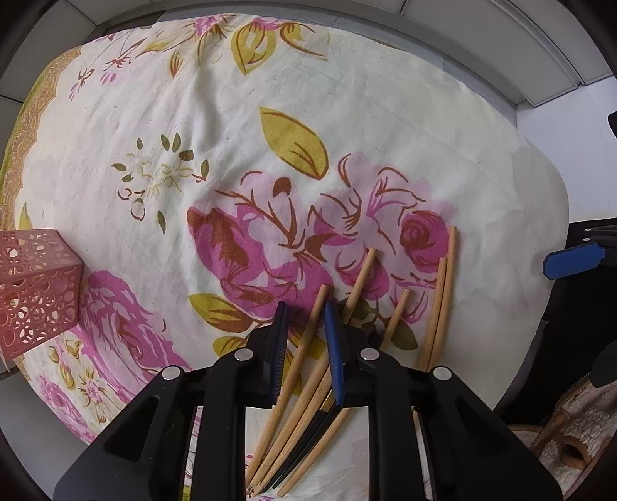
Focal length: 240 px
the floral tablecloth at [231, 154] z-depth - 0.12 meters.
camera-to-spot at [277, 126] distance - 0.12 meters.
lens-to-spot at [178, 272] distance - 0.13 meters.
